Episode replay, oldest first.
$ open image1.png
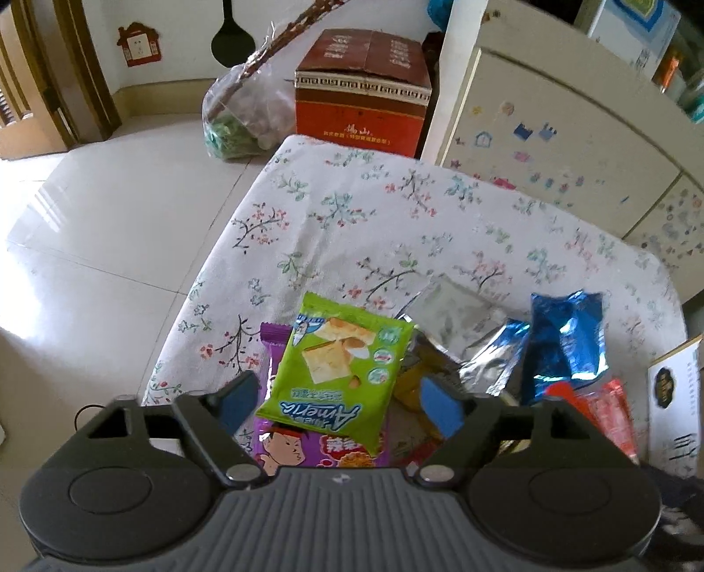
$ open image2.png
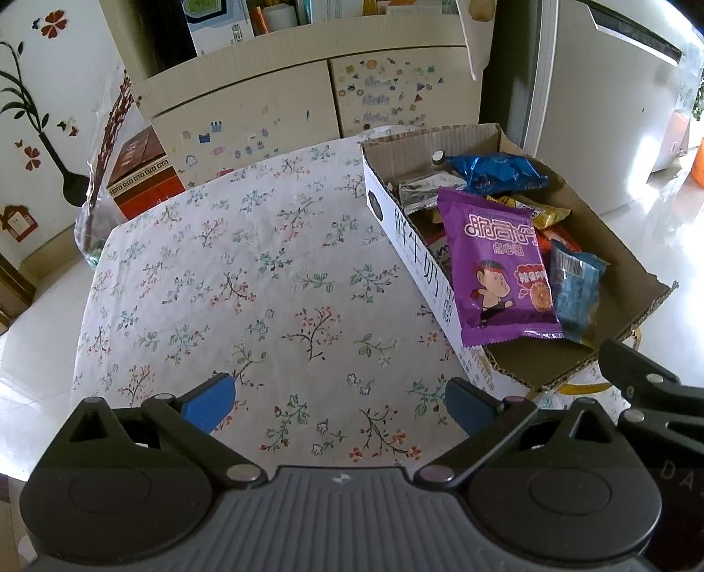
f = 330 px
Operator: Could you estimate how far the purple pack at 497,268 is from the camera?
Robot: around 205 millimetres
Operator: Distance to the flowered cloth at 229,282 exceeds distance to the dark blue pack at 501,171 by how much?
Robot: around 62 millimetres
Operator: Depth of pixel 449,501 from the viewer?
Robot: around 51 millimetres
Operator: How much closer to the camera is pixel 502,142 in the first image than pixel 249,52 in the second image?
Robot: 60 millimetres
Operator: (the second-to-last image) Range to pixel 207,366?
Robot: around 213 millimetres
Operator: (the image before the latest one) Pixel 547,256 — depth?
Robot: around 276 millimetres
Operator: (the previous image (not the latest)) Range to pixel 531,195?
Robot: around 310 millimetres
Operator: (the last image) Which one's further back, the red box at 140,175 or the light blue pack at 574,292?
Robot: the red box
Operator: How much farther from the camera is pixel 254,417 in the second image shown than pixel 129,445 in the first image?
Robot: 197 millimetres
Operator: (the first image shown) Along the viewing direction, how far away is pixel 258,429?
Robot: around 182 millimetres
